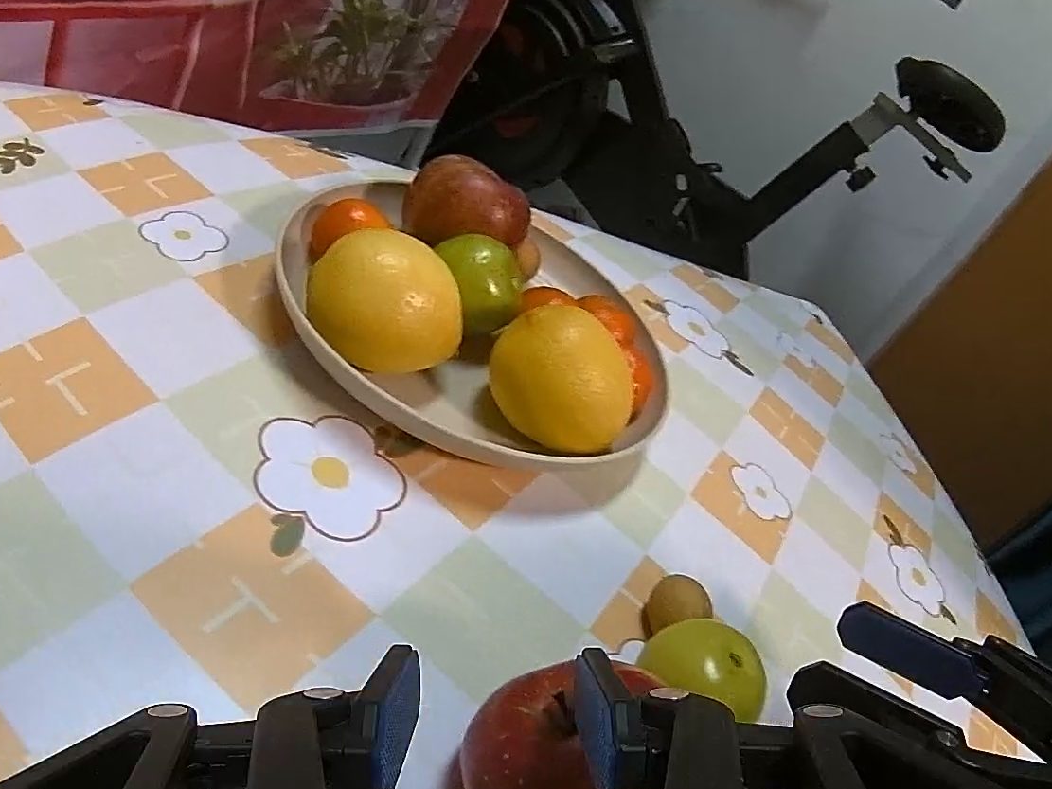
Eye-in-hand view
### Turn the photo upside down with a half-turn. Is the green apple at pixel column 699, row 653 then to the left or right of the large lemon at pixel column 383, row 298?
left

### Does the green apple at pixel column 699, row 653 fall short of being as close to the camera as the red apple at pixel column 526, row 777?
yes

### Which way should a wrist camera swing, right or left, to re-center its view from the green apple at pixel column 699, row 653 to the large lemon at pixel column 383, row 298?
left

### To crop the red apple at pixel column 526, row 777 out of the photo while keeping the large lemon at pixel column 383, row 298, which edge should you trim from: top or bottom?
bottom

